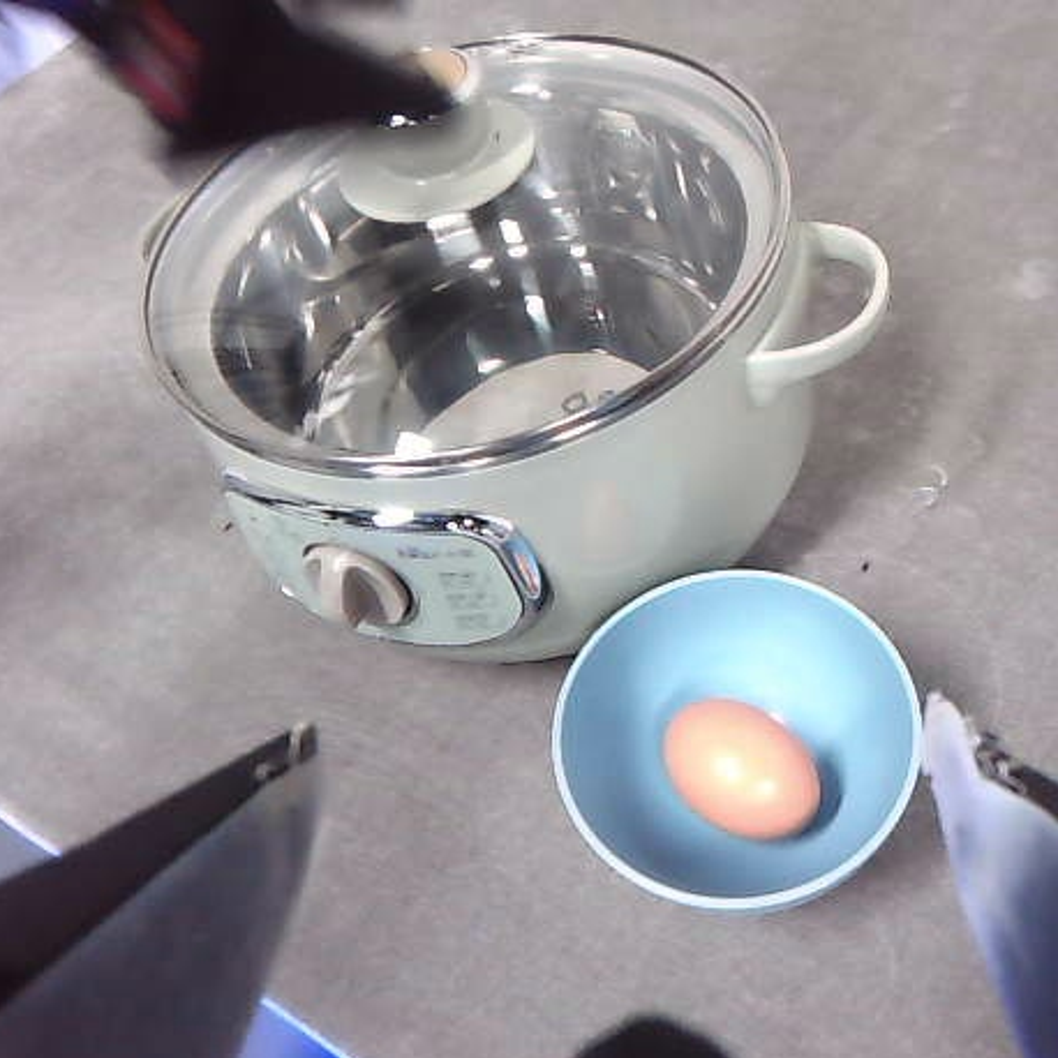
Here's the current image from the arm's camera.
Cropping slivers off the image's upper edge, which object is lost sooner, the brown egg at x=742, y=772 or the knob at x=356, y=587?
The knob.
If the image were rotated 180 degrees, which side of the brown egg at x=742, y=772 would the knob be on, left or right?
Right.
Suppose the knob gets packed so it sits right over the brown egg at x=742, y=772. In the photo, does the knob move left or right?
Right.
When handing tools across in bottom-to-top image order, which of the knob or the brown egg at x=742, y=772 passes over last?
The knob.
